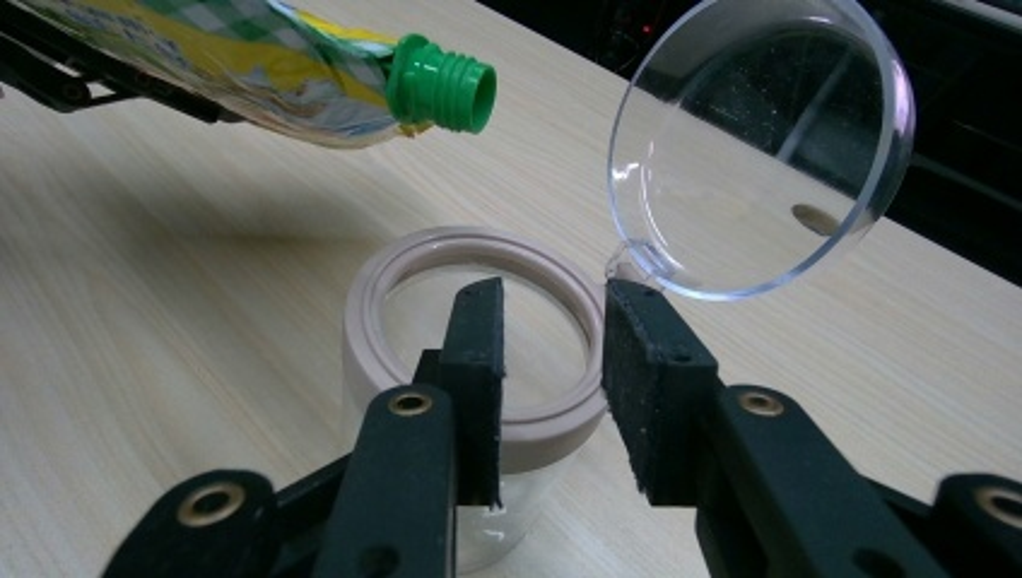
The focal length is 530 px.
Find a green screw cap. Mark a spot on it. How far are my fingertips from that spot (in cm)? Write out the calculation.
Where the fingertips would meet: at (551, 319), depth ≈ 11.2 cm
Green screw cap: at (442, 85), depth ≈ 11.5 cm
Ahead = object depth - fingertip depth = 11.5 - 11.2 = 0.3 cm
Right of the fingertips ≈ -2.4 cm
Down from the fingertips ≈ -5.1 cm
Distance = √(ahead² + right² + down²) = √(0.3² + (-2.4)² + (-5.1)²) = 5.6 cm
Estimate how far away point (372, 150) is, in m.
0.36
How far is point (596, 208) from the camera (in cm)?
37.7
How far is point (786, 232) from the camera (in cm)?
14.0
